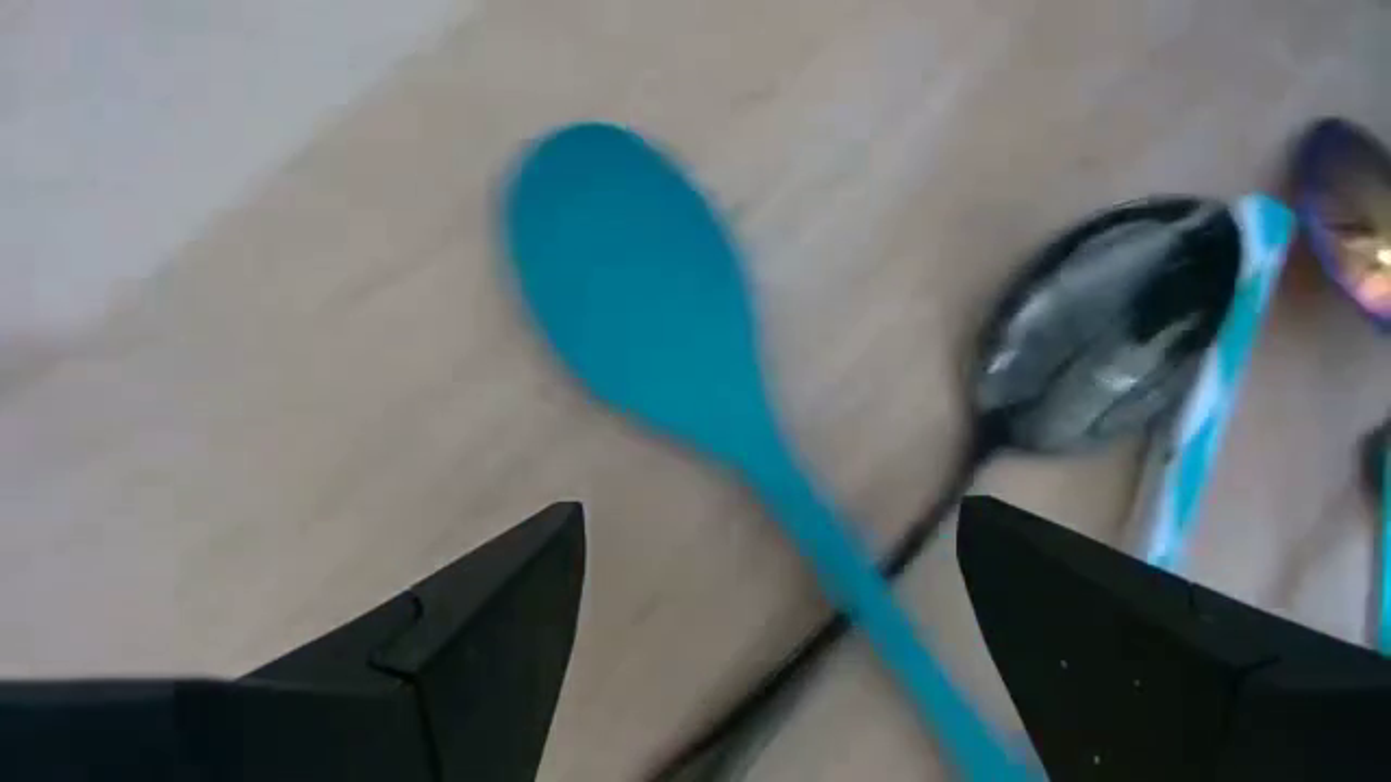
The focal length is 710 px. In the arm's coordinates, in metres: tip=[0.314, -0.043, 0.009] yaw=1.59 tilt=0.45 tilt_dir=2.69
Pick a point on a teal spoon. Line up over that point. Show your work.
Teal spoon: pixel (696, 413)
Spot straight below the gripper: (734, 509)
Offset right in the picture ≈ -0.008 m
Offset up in the picture ≈ 0.017 m
Picture right, in the arm's axes = (cos(yaw), sin(yaw)) = (cos(1.59), sin(1.59)) = (-0.019, 1.000)
Picture up, in the arm's axes = (-sin(yaw), cos(yaw)) = (-1.000, -0.019)
Move = offset right × picture right + offset up × picture up = -0.008 × (-0.019, 1.000) + 0.017 × (-1.000, -0.019) = (-0.017, -0.008) m
Target = tip + move = (0.314, -0.043) + (-0.017, -0.008) = (0.297, -0.051) m
Distance to move = √((-0.017)² + (-0.008)²) = 0.019 m
Lined up already (within 0.02 m)? 0.019 < 0.02, so yes
